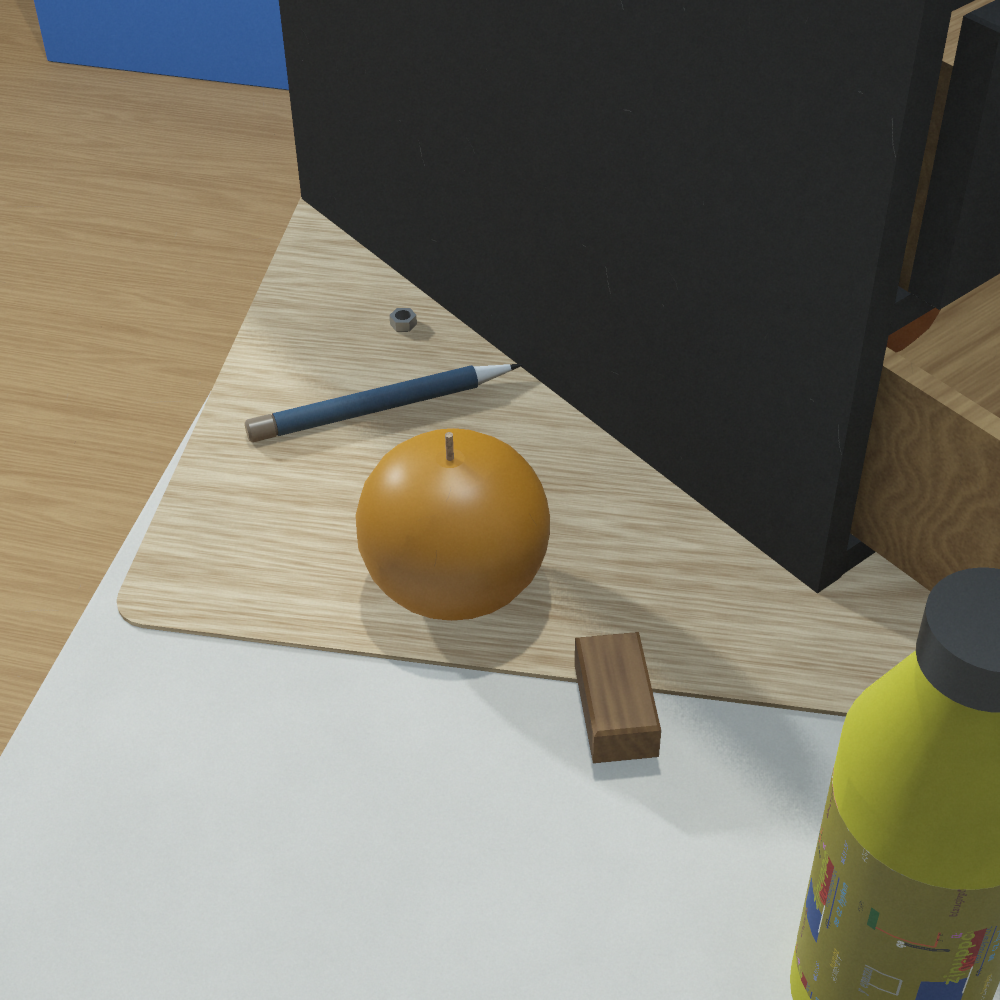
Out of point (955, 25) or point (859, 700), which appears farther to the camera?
point (955, 25)

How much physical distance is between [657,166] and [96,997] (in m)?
0.30

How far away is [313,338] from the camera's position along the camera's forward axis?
66.3cm

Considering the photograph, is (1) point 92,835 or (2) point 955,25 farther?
(2) point 955,25

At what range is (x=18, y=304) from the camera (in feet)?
7.08

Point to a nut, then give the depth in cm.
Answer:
(403, 319), 67.1 cm

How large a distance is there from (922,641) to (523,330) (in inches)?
12.23

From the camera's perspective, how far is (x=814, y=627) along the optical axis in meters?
0.55

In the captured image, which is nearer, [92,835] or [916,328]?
[92,835]

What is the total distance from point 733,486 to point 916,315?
10.0 cm

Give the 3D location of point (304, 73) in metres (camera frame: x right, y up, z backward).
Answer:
(-0.082, 0.178, -0.680)

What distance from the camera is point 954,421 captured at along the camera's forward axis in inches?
19.55

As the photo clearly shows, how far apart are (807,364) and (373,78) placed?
230 millimetres

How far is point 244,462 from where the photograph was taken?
0.61 metres

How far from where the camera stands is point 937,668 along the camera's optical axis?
0.35m

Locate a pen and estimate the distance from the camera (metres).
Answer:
(371, 401), 0.623 metres

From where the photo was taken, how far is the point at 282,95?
2532 millimetres

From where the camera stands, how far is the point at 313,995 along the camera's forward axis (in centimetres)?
45.5

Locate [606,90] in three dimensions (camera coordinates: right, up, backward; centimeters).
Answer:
(3.4, 13.2, -52.5)
